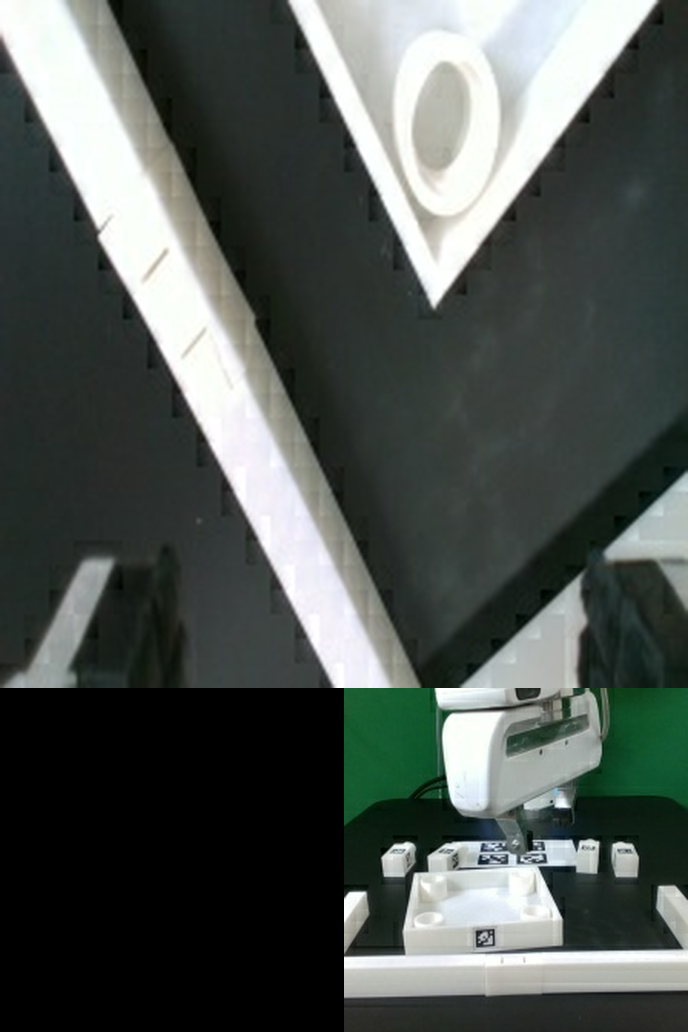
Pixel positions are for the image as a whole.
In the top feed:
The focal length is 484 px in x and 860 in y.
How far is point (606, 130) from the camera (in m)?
0.19
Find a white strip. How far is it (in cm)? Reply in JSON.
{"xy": [191, 324], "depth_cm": 17.1}
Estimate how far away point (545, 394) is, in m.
0.21
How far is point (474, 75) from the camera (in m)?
0.16
